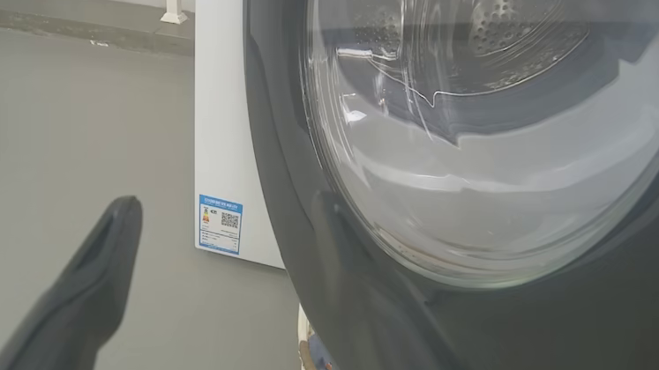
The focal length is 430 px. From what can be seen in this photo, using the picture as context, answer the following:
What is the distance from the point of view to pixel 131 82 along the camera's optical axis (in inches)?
40.61

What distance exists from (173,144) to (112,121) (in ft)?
0.549

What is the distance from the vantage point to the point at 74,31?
1099 mm

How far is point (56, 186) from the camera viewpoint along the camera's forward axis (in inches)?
27.96

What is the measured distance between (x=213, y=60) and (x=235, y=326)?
1.170 ft

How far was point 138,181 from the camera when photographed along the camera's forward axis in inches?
30.09

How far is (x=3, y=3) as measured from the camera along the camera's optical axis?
105.7cm

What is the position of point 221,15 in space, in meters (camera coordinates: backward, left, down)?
(-0.433, 0.111, -0.179)

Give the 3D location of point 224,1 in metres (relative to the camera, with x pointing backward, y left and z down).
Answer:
(-0.424, 0.106, -0.190)

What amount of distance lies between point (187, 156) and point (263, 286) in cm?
33.7

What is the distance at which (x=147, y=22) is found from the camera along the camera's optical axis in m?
1.120

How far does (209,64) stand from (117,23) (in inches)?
32.10

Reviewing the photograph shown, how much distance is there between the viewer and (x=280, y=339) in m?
0.602

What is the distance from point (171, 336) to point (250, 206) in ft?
0.646

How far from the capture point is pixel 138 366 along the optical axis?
0.529 metres

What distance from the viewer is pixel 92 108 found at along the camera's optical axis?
913 mm

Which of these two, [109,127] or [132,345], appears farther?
[109,127]

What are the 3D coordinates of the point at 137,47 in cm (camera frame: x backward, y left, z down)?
(-114.6, 54.8, -39.4)

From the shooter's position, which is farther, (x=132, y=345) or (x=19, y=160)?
(x=19, y=160)

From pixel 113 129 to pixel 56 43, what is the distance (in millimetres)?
529
